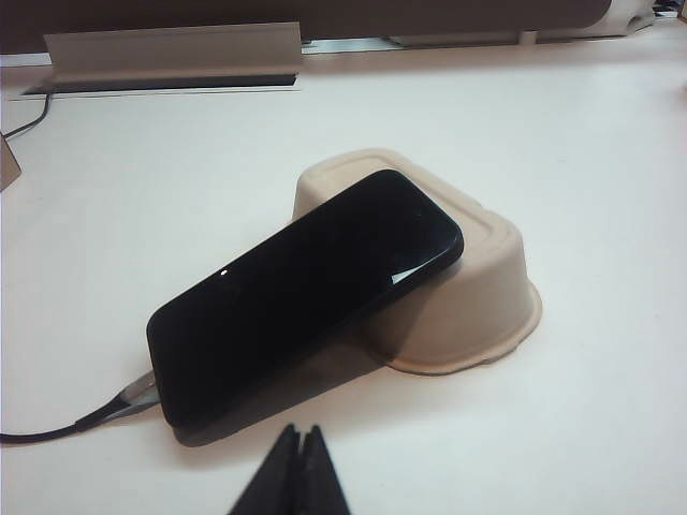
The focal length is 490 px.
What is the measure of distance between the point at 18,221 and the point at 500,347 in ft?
1.251

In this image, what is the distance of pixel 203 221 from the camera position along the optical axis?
1.250 ft

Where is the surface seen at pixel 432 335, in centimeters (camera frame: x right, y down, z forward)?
(4.1, 4.0, 24.5)

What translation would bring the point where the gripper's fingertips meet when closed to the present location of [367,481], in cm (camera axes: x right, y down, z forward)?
(1.7, 5.9, 11.4)

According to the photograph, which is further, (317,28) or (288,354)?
(317,28)

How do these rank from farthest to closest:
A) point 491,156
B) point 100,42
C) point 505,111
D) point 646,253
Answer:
point 100,42, point 505,111, point 491,156, point 646,253

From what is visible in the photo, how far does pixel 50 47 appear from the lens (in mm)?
701

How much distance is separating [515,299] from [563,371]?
4.2 cm

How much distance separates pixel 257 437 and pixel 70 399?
0.103 meters

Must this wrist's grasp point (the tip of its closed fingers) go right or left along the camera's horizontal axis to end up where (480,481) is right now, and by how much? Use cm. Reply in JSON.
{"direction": "right", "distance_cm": 6.4}

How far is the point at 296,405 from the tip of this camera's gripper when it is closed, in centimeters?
15.2

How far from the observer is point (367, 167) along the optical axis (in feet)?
1.090

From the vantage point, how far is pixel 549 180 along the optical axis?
1.318 ft

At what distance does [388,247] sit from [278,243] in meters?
0.064

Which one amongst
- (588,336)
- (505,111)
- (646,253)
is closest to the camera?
(588,336)

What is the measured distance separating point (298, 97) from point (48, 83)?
0.381 m

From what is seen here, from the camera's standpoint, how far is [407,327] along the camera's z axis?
246 millimetres

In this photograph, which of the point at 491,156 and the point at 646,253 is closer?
the point at 646,253

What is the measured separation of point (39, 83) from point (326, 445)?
0.721 metres

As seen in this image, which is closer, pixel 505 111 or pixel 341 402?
pixel 341 402

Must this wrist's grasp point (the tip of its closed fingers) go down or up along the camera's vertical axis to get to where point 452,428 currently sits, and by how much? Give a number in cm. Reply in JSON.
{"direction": "down", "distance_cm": 4.3}

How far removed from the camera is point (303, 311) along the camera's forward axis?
23.2cm

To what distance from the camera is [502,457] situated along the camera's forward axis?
21.4cm

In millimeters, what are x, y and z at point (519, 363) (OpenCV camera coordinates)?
(88, 56, 255)

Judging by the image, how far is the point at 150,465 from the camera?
0.221 meters

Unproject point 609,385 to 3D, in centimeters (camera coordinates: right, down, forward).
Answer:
(12.7, 6.4, 24.1)

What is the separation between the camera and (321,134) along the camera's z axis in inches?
19.70
